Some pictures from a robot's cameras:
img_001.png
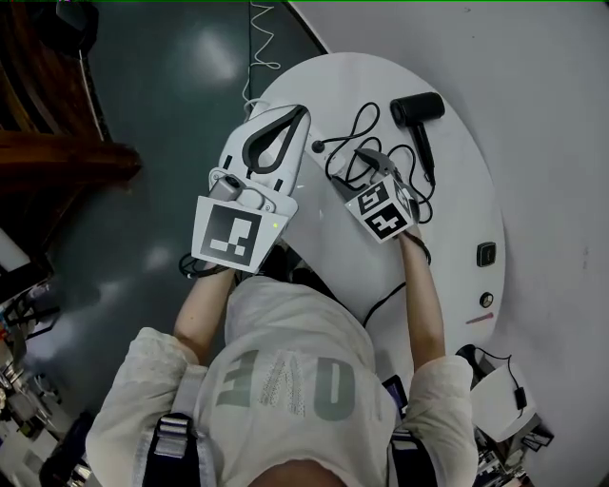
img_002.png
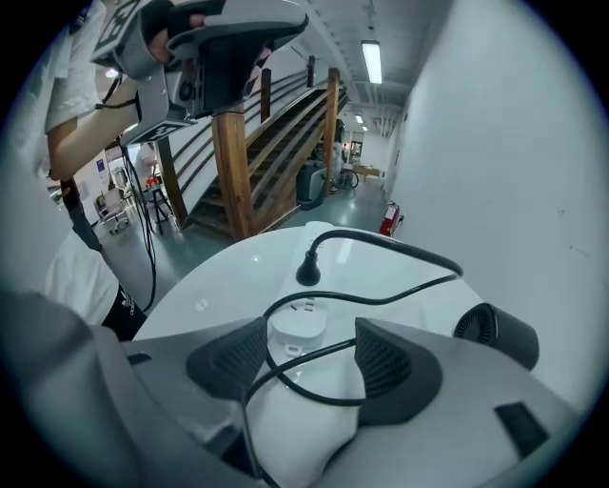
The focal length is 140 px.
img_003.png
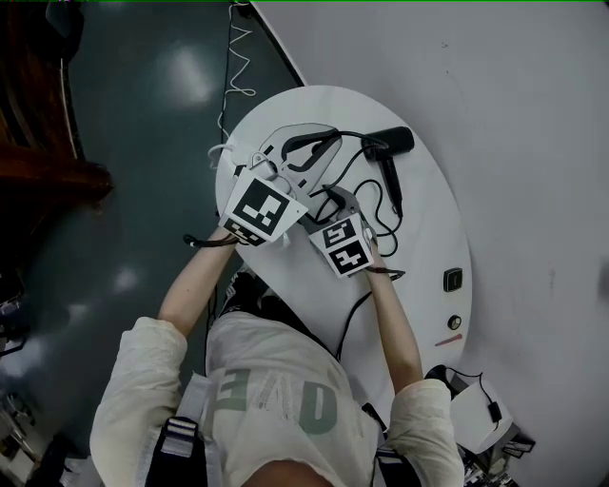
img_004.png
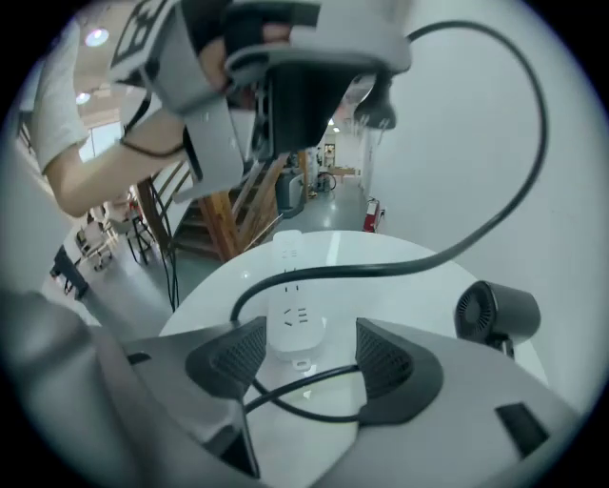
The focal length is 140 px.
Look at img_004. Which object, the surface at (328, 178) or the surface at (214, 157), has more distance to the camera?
surface at (328, 178)

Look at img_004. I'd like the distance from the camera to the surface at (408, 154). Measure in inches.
32.3

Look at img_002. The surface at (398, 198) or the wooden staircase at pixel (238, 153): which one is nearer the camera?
wooden staircase at pixel (238, 153)

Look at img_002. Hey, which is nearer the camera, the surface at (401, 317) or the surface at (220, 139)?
surface at (401, 317)

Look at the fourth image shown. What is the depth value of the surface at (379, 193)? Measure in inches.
65.5

